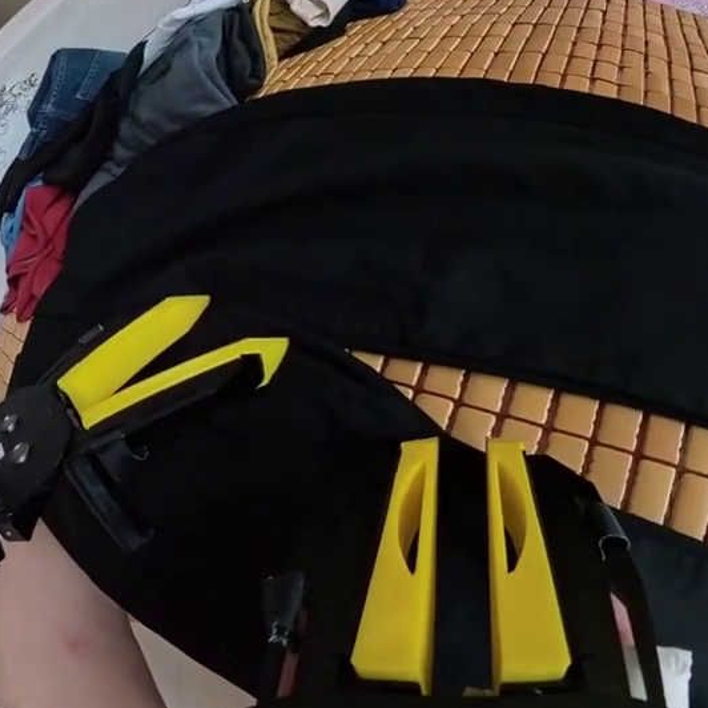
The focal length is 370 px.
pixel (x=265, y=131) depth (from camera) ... 39.0 cm
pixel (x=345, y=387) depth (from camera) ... 23.7 cm
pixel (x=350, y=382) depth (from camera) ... 23.7 cm
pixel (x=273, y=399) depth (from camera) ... 25.3 cm
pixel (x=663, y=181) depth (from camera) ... 19.6 cm
